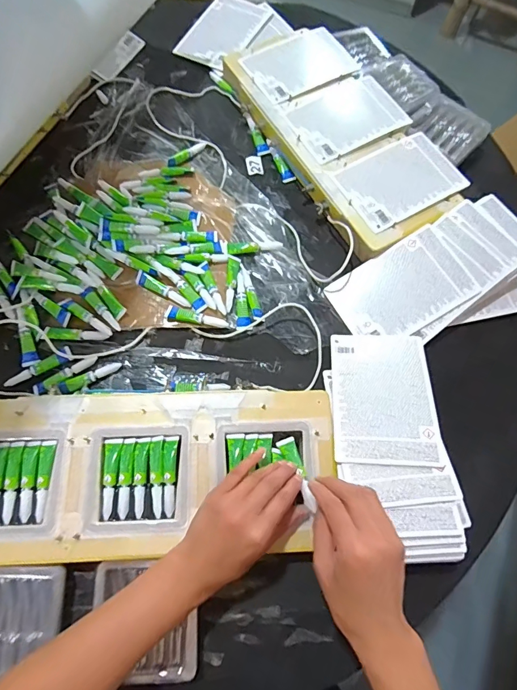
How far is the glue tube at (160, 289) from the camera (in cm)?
52.8
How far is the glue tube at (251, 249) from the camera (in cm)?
56.2
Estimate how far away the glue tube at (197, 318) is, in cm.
52.0
